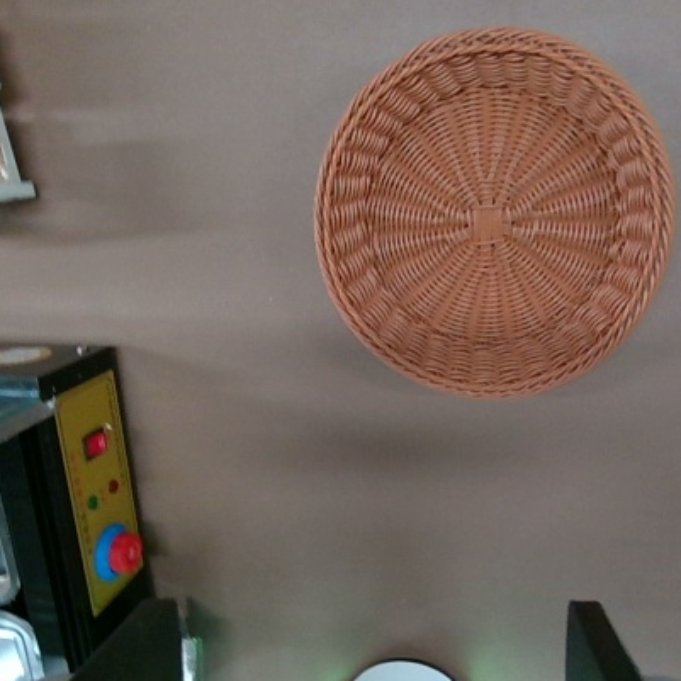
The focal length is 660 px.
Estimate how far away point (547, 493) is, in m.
0.67
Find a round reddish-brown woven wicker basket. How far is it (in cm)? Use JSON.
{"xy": [496, 182], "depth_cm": 56.2}
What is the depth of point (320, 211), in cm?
54.9
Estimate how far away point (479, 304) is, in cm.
60.0
